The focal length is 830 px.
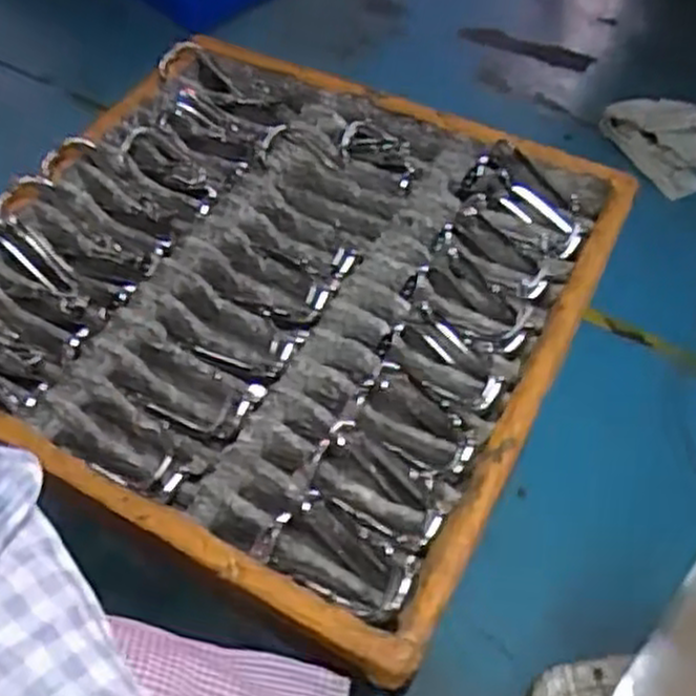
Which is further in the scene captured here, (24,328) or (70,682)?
(24,328)

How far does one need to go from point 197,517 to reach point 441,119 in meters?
0.52

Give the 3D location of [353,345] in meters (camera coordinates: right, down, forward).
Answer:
(0.004, -0.002, 0.745)

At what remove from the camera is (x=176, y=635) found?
1.894ft

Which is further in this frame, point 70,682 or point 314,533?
point 314,533

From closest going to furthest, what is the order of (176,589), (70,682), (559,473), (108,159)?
(70,682) < (176,589) < (108,159) < (559,473)

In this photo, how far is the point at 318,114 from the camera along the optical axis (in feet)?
3.04

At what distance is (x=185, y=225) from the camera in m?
0.84

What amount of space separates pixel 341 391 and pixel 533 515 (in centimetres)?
79.3

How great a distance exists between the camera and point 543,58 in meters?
2.23

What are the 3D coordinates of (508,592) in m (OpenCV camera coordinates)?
(0.247, 0.375, 1.342)

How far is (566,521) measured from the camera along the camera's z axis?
140.0cm

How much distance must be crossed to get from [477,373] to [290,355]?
17.1cm

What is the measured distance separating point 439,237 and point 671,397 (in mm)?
818

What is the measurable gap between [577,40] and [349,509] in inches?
86.92

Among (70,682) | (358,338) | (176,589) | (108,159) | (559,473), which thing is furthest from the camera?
(559,473)

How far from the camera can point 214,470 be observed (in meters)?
0.67

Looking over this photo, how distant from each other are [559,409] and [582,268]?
2.292ft

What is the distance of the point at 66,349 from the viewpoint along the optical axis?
2.462 feet

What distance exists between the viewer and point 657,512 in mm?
1350

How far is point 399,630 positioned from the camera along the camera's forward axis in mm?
586

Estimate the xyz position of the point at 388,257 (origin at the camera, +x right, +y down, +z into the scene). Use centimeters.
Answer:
(3.9, -8.8, 80.5)

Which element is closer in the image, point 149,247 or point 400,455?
point 400,455
